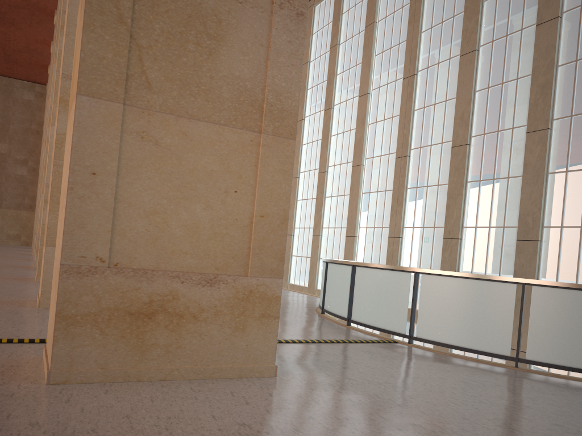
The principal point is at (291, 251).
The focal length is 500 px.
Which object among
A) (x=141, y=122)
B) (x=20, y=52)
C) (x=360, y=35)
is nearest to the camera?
(x=141, y=122)

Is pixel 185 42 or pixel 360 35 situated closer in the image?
pixel 185 42

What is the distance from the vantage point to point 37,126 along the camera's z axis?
5371 centimetres

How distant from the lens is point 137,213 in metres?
6.49

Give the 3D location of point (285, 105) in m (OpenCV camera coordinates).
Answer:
(-0.09, -2.13, 7.36)

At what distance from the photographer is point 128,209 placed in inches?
253

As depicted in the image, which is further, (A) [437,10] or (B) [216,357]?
(A) [437,10]

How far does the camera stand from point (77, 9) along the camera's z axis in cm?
1203

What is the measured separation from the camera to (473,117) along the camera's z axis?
18541 millimetres

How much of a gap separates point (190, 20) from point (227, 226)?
280 centimetres

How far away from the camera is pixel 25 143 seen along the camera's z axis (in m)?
53.3

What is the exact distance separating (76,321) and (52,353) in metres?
0.46

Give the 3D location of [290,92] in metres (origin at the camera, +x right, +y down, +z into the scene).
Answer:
(0.00, -2.34, 7.40)

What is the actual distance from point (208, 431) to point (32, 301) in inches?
384

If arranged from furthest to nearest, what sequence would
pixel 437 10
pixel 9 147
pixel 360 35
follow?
pixel 9 147
pixel 360 35
pixel 437 10

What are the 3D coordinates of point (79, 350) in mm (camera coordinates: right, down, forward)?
(-2610, 1230, 6201)

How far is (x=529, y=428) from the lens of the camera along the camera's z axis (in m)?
6.06

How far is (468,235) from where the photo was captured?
60.1 feet

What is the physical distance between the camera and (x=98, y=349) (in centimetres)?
630

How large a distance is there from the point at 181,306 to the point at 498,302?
260 inches

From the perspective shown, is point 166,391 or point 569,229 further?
point 569,229

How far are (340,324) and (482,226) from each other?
725cm

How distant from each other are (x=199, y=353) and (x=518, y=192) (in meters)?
13.5
